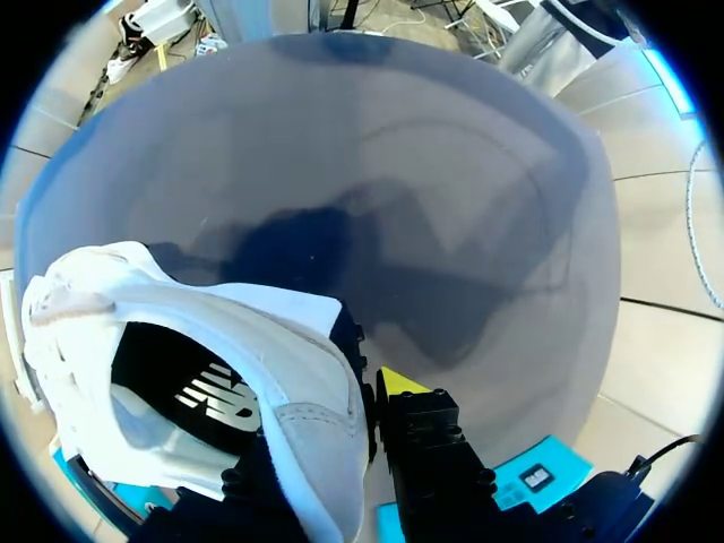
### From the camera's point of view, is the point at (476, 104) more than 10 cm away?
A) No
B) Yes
B)

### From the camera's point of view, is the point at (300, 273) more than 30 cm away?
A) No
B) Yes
A)

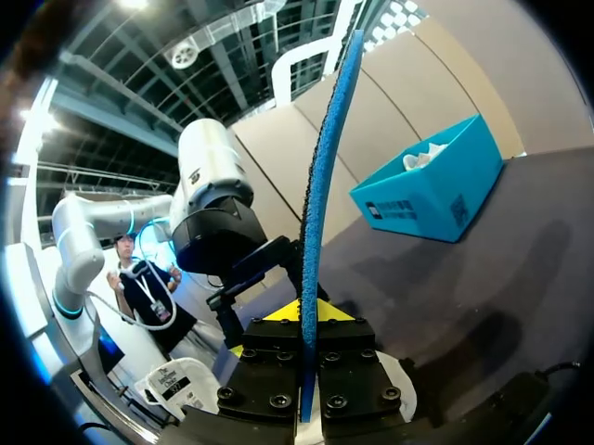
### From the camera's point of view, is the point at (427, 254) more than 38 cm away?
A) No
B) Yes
A)

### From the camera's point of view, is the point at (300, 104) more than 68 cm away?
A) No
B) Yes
B)

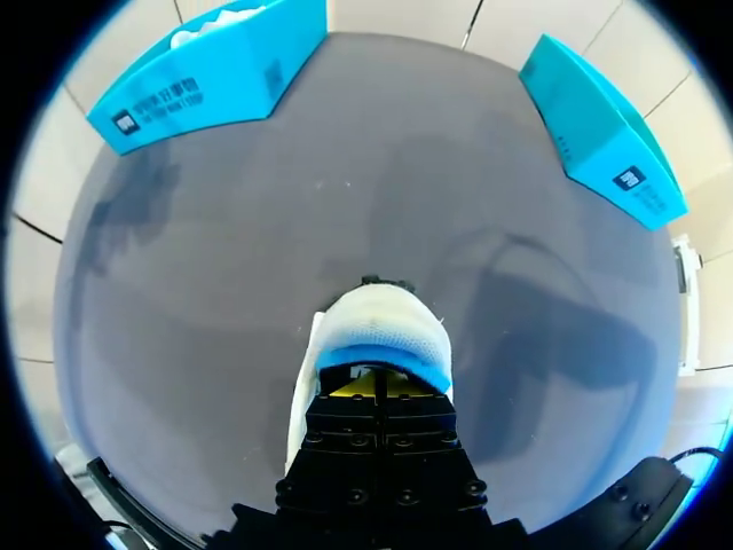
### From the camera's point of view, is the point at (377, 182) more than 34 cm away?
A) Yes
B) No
B)

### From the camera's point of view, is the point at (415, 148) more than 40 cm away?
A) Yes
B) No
B)

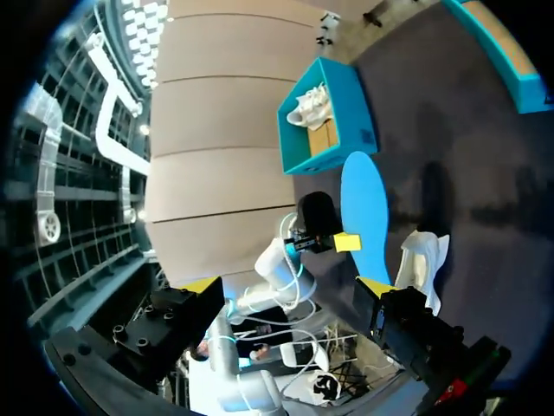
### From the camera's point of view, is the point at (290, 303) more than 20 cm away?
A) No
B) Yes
B)

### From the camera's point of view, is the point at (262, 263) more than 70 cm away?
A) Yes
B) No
B)

